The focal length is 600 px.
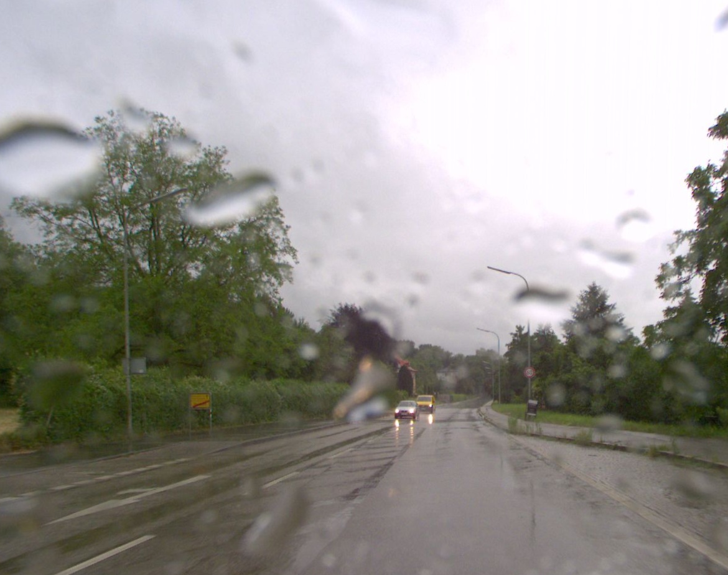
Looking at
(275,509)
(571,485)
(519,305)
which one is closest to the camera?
(275,509)

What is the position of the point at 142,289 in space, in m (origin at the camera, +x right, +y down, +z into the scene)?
(-13.77, 0.42, 40.91)

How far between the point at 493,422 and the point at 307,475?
76.3ft

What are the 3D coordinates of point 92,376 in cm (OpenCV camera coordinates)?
(-919, 316, 2187)

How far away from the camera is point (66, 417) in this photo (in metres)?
19.7

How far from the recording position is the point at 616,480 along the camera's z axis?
32.0 ft

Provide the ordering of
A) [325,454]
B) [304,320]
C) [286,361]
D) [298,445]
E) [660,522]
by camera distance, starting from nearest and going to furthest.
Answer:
[660,522] → [325,454] → [298,445] → [286,361] → [304,320]

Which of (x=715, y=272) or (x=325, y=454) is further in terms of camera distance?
(x=715, y=272)

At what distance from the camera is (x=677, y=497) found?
7.89m

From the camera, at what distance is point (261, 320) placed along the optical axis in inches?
1724

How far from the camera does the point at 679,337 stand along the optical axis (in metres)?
19.8

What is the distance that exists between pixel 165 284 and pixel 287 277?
10299 mm

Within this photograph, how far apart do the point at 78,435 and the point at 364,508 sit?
1562 centimetres

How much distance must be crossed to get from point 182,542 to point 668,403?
2711 centimetres

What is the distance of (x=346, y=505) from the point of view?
7955mm

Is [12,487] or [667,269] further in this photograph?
[667,269]

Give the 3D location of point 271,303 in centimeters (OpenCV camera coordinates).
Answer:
(-721, 154, 5088)

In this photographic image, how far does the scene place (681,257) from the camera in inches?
848

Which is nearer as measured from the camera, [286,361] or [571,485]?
[571,485]

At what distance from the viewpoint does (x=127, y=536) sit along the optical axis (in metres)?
6.46

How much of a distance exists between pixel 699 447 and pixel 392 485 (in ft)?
30.8

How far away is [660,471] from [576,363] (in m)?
25.7

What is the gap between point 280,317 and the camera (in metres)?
51.6
